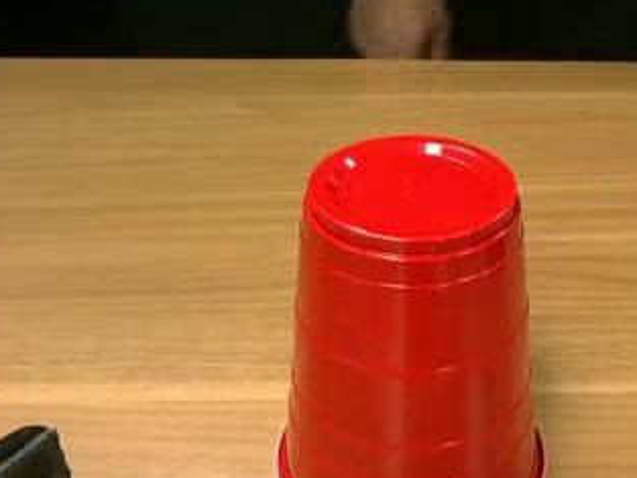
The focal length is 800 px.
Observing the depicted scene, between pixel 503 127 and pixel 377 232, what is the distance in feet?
1.061

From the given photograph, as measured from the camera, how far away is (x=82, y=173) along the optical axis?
477 millimetres

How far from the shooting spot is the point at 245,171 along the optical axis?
1.543 ft

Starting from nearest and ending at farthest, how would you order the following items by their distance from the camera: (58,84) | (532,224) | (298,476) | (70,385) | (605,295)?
(298,476), (70,385), (605,295), (532,224), (58,84)

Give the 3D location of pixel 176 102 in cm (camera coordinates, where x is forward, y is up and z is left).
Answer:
(55.4, 9.3, 9.4)

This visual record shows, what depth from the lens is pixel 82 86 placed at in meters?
0.583

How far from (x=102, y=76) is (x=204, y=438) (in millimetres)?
371

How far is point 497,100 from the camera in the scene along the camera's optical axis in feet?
1.767

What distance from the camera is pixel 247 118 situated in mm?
528

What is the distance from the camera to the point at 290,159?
1.574 ft

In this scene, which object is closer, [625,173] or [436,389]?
[436,389]

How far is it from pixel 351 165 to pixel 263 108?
31.7 centimetres

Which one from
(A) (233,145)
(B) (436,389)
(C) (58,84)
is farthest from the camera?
(C) (58,84)

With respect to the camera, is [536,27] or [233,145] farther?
[536,27]

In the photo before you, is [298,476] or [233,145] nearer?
[298,476]

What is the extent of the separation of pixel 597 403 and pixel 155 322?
0.621 ft

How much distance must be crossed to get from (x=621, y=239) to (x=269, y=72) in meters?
0.303

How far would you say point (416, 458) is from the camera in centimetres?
23.3

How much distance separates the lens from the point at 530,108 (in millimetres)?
527

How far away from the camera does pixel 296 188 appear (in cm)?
45.1

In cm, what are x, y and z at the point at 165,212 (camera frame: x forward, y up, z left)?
(43.8, 1.4, 7.9)

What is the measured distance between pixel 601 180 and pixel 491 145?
0.073m

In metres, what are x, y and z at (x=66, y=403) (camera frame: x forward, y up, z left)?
(0.324, -0.063, 0.095)
